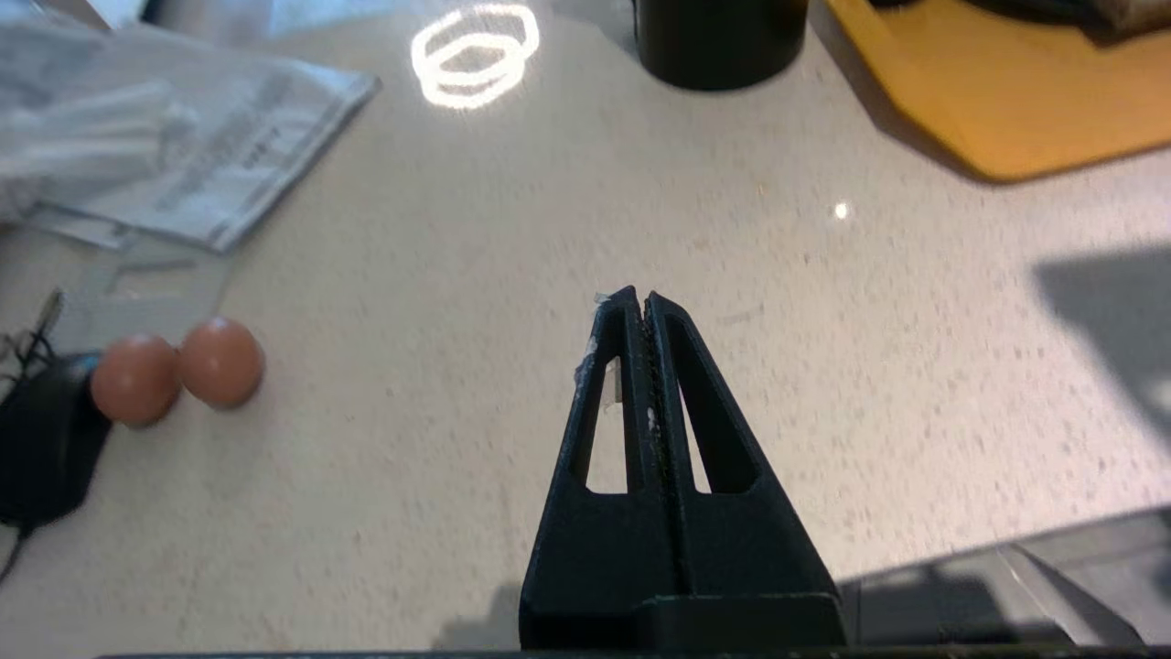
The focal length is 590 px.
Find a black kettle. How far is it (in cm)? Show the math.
Pixel: (717, 44)
Opposite edges: (638, 45), (800, 45)
Size in pixels = 800 - 638 = 162 px
True size ~ 12.3 cm
Distance = focal length * true size / size in pixels = 590 * 12.3 / 162 = 44.8 cm
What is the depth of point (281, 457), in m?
0.354
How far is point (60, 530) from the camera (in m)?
0.353
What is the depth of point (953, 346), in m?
0.320
